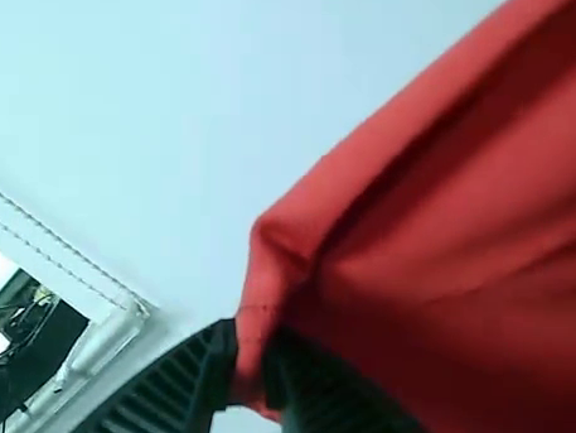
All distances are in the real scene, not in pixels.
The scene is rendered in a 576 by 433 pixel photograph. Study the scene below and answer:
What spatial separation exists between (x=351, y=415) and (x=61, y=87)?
538mm

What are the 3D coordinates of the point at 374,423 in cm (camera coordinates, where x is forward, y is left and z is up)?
(9.6, -1.5, -3.5)

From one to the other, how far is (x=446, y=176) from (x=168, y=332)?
22.09 inches

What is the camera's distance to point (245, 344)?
0.410ft

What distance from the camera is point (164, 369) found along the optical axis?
10.9 cm

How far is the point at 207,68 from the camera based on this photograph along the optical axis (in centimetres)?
55.0

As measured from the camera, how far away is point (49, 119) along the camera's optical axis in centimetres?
56.9

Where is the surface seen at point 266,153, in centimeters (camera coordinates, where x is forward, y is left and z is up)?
(58.3, 2.2, 6.4)

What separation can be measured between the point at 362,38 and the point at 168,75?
0.187 meters

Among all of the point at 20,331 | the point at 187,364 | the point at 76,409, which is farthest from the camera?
the point at 20,331

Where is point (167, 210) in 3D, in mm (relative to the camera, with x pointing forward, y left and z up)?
(608, 130, 7)

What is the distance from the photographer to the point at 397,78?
0.551m

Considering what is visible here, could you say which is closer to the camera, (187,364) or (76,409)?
(187,364)

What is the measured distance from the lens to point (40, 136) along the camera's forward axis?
1.891ft

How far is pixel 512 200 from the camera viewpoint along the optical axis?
0.167 m

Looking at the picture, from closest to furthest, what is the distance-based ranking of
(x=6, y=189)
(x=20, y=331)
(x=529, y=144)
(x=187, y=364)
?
(x=187, y=364)
(x=529, y=144)
(x=6, y=189)
(x=20, y=331)

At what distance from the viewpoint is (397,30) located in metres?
0.534

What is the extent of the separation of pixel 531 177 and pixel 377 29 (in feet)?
1.315

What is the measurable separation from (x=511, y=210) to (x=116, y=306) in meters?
0.546

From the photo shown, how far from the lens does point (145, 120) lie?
1.870ft

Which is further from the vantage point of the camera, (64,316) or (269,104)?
(64,316)

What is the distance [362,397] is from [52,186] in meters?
0.563

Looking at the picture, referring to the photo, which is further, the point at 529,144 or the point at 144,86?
the point at 144,86
